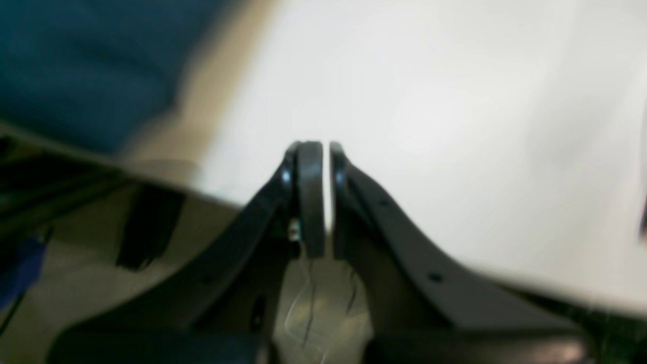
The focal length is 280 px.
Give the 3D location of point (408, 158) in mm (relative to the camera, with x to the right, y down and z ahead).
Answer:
(53, -15, 175)

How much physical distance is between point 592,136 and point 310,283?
932 millimetres

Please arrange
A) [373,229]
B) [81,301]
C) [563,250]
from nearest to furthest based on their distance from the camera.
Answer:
1. [373,229]
2. [563,250]
3. [81,301]

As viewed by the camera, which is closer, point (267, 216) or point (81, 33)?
point (267, 216)

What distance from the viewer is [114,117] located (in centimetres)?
12.9

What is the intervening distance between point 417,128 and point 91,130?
172 mm

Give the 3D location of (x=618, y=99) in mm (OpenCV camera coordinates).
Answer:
(224, -63, 206)

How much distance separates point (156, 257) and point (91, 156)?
81.7cm

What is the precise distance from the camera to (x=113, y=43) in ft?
0.403

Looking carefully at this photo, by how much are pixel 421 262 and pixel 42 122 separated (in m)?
0.166

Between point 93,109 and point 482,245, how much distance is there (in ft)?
0.819

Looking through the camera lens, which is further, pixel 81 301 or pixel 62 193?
pixel 81 301

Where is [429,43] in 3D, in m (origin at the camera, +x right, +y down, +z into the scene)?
(0.063, -0.082, 0.163)

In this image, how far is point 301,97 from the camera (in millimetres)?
152

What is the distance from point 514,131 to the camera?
0.189 metres

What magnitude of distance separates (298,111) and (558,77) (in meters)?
0.182

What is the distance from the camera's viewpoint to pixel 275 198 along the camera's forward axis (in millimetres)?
86

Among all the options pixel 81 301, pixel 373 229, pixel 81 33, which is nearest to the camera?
pixel 373 229

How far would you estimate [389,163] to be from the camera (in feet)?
0.566

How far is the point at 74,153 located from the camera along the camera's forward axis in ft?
0.442

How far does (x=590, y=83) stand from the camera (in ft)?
0.645

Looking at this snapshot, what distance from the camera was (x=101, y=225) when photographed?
0.781 meters
